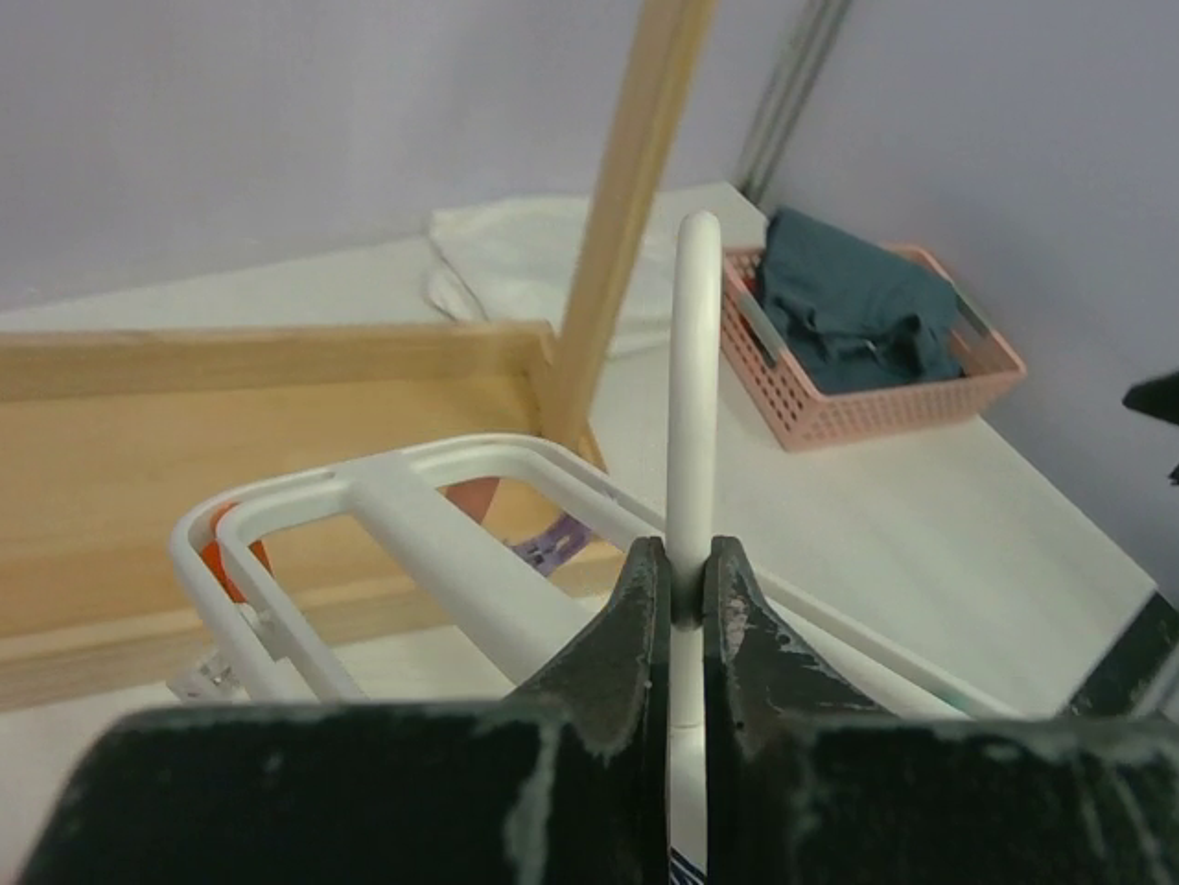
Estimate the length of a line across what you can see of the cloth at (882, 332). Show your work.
Physical size: about 22.7 cm
Opposite edges: (756, 277), (960, 367)
Size in the image = sqrt((960 - 756)^2 + (367 - 277)^2) = 223 px
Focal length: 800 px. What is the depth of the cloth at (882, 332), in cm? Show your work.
Distance = focal length * physical size / size in the image = 800 * 22.7 / 223 = 81.4 cm
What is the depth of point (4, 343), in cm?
50.7
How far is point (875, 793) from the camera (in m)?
0.032
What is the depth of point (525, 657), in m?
0.206
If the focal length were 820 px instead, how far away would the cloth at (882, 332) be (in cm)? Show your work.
Distance = focal length * physical size / size in the image = 820 * 22.7 / 223 = 83.5 cm
